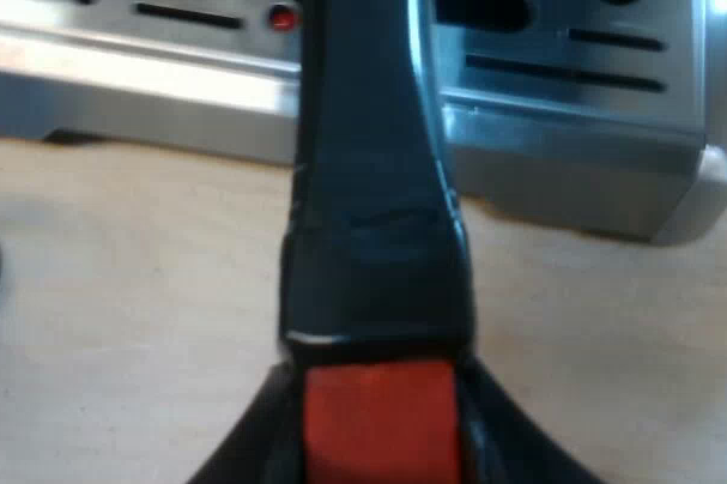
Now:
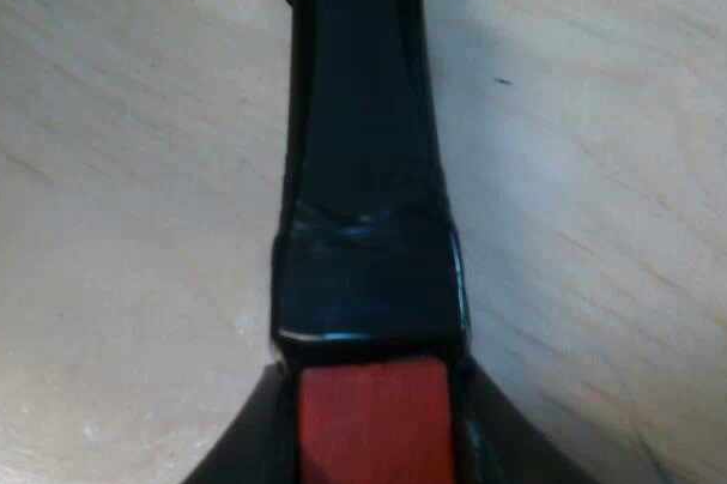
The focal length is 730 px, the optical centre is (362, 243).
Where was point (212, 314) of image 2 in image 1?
out of view
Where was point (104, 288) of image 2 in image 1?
out of view
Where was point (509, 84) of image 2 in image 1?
hidden
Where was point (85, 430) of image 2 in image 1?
out of view
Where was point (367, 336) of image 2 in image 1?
moved
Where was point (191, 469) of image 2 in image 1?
out of view
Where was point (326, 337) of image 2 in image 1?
moved
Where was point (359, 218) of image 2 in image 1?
moved
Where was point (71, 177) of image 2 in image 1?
out of view
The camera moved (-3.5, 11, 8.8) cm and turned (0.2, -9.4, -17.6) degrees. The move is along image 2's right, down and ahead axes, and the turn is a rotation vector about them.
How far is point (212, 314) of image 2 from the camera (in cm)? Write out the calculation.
In image 1: out of view, so can't triangulate
Estimated depth ≈ 15.1 cm
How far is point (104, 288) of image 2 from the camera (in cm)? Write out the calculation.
In image 1: out of view, so can't triangulate
Estimated depth ≈ 15.3 cm
